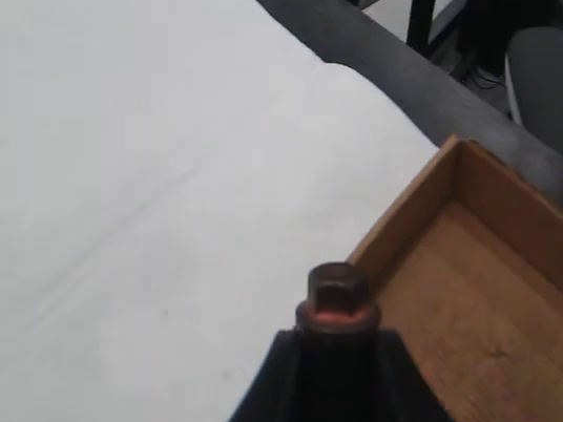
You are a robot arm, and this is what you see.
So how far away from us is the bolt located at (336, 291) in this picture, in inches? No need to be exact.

4 in

